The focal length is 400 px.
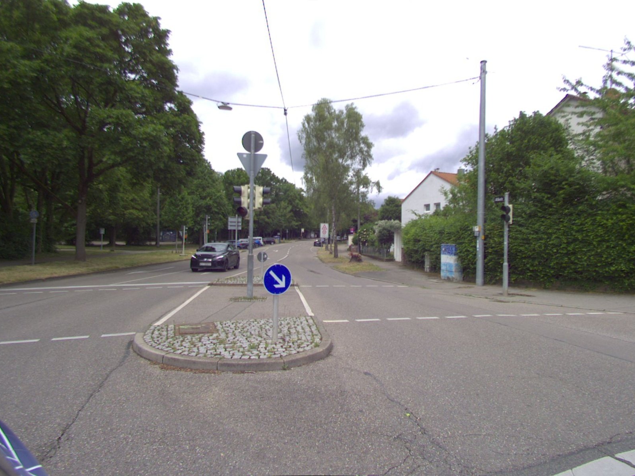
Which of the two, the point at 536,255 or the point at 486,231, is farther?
the point at 486,231

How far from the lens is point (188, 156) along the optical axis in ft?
73.4

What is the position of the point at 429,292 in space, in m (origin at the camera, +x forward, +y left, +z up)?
(15.07, -4.24, -2.02)

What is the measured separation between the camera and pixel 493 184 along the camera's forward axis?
63.0 feet

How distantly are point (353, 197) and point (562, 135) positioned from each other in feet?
76.9

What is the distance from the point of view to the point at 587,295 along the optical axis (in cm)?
1365

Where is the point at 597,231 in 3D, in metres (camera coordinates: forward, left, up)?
(13.29, -9.34, 0.20)

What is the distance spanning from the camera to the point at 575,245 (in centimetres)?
1365

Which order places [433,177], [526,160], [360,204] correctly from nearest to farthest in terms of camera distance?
[526,160] < [360,204] < [433,177]

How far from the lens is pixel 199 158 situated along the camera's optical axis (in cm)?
2327

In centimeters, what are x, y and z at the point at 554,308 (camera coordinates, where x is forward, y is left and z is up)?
(1135, -676, -196)

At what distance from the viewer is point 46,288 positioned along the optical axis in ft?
49.2

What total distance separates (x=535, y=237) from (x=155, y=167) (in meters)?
16.4

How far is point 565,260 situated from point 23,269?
25496 mm

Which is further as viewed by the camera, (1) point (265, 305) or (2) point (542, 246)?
(2) point (542, 246)

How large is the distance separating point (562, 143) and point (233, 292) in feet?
47.2

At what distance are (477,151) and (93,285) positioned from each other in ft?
58.3

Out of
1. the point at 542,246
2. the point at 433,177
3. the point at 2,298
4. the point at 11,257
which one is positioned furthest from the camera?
the point at 433,177

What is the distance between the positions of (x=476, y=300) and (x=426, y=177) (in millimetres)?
38475

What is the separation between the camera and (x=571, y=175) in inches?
558

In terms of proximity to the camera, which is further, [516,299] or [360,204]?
[360,204]

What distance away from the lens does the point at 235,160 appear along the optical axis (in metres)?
10.5

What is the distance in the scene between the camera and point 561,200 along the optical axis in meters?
14.1
